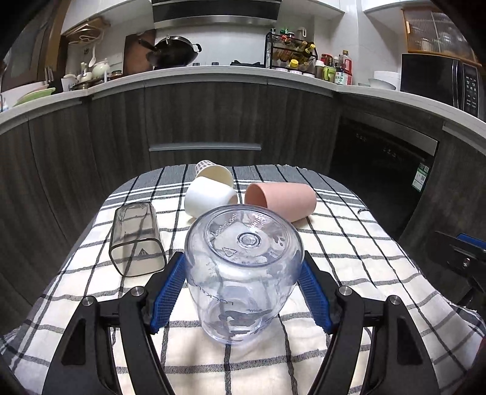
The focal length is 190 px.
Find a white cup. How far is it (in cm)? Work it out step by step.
Position in the image: (206, 194)
Endpoints: (184, 202), (228, 186)
Size in the image = √((228 − 184)² + (202 − 186)²) = 47 px
True size ≈ 6.9 cm
Distance from the camera = focal length × true size ÷ size in the image = 190 × 6.9 ÷ 47 = 27.9 cm
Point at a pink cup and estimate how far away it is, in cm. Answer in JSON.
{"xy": [292, 200], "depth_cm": 26.5}
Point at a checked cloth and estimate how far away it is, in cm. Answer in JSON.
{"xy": [346, 243], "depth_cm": 26.6}
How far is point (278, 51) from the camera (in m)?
0.920
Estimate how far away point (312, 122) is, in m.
0.839
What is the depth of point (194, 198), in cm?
26.2
